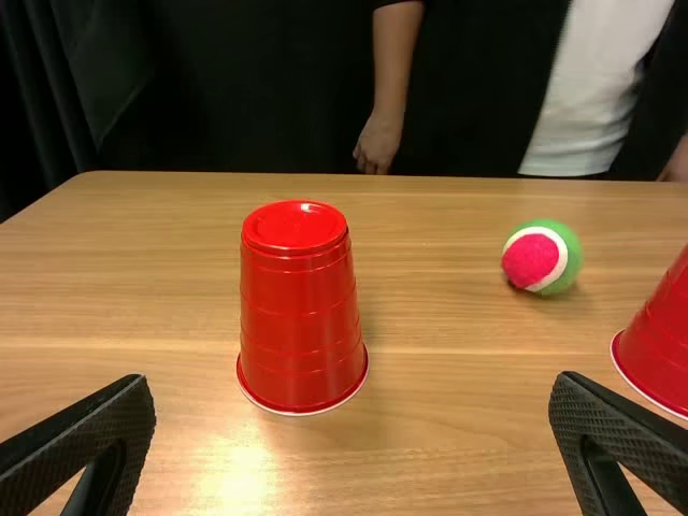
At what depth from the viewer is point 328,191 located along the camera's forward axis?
0.56 meters

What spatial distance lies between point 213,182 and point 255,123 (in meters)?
0.12

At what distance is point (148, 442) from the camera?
8.0 cm

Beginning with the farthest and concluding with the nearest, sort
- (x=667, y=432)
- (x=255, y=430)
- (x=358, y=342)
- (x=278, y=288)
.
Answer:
1. (x=358, y=342)
2. (x=255, y=430)
3. (x=278, y=288)
4. (x=667, y=432)

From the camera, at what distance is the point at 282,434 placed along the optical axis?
255 mm

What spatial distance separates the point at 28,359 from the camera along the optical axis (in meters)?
0.30

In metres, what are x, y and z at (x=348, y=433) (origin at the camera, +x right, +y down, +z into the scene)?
(0.001, 0.109, 0.256)

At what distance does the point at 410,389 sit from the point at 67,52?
25.35 inches

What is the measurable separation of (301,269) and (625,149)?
2.099 feet

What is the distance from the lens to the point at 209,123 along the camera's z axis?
629mm

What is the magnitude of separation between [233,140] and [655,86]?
614mm

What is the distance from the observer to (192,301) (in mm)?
361

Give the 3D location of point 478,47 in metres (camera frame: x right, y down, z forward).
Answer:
(0.177, -0.282, 0.564)

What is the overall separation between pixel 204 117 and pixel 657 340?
606 millimetres

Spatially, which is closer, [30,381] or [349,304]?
[349,304]

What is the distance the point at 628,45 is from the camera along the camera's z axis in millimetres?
562

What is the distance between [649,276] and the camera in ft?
1.33

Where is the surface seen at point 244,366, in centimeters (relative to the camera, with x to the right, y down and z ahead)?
(-6.8, 7.2, 27.6)

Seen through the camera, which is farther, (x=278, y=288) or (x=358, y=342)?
(x=358, y=342)

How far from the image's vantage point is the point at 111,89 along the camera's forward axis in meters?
0.60

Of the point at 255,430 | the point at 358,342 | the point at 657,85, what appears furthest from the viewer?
the point at 657,85

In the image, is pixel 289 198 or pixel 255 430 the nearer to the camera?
pixel 255 430

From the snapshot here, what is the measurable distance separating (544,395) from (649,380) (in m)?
0.08
